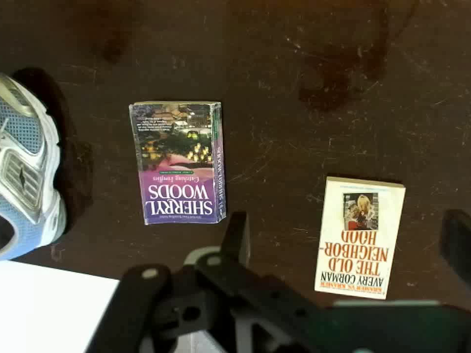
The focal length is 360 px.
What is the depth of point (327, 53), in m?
0.458
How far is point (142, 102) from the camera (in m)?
0.478
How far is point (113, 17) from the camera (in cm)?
47.6
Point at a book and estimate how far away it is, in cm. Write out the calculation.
Location: (177, 129)
Opposite edges: (174, 101), (180, 222)
Apparent span = √((180 - 174)² + (222 - 101)²) = 121 px
Physical span ≈ 17.2 cm
Distance = focal length × physical span / apparent span = 360 × 17.2 / 121 = 51.2 cm
